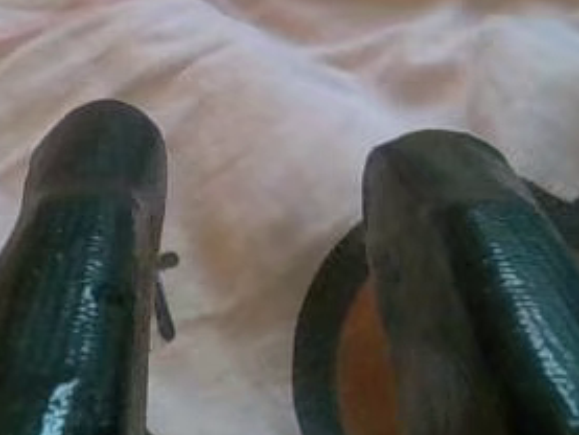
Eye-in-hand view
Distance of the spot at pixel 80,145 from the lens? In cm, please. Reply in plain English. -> Seen from the camera, the spot at pixel 80,145 lies at a depth of 9.2 centimeters.
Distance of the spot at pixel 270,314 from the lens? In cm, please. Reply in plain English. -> Seen from the camera, the spot at pixel 270,314 lies at a depth of 19.9 centimeters.
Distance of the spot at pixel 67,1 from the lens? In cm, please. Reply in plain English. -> Seen from the camera, the spot at pixel 67,1 lies at a depth of 24.9 centimeters.
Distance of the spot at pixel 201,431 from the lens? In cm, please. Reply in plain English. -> Seen from the camera, the spot at pixel 201,431 lies at a depth of 19.3 centimeters.
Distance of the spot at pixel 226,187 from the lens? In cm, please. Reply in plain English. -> Seen from the camera, the spot at pixel 226,187 lies at a depth of 21.1 centimeters.
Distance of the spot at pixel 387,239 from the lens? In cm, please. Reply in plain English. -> Seen from the camera, the spot at pixel 387,239 lies at a depth of 9.7 centimeters.
